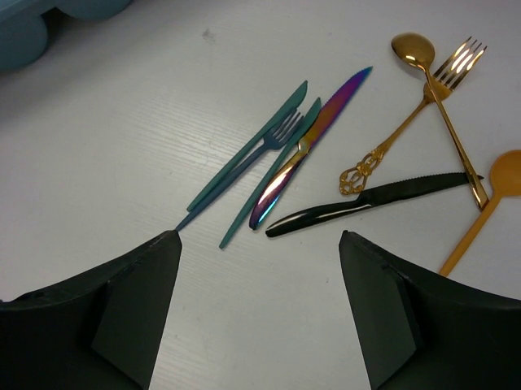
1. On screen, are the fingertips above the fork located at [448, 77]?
no
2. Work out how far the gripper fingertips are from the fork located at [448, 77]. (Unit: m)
0.303
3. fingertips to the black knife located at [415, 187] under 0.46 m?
yes
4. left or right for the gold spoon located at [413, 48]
right
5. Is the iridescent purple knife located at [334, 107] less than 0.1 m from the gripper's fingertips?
no
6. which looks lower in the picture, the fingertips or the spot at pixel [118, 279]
the spot at pixel [118, 279]
